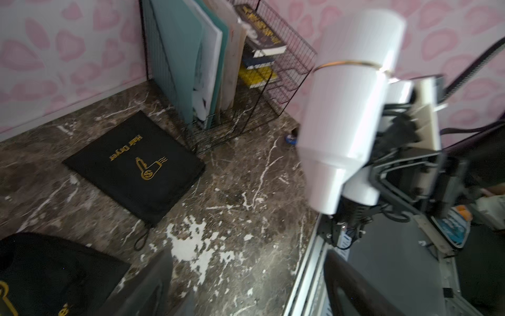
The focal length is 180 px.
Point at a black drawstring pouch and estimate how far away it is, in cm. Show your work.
Position in the image: (135, 162)
Edges: (106, 132), (172, 206)
Size in the image = sqrt((172 - 106)**2 + (206 - 132)**2) = 99 px
True size ~ 24.7 cm
Distance from the camera = focal length * true size / size in the image = 180 * 24.7 / 99 = 44.9 cm
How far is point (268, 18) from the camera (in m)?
0.675
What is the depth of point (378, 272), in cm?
56.0
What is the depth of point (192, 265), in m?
0.396
